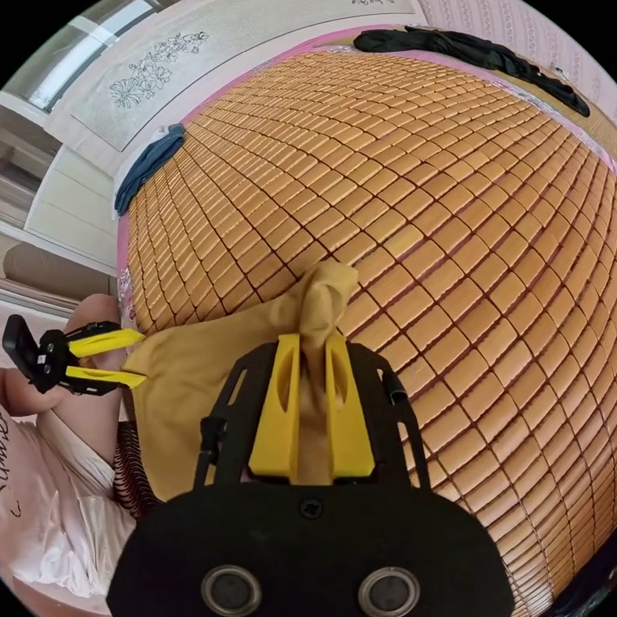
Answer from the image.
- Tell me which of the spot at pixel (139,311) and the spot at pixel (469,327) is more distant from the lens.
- The spot at pixel (139,311)
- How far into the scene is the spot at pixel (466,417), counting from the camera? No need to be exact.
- 0.14 meters
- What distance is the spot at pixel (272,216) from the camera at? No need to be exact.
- 0.27 meters
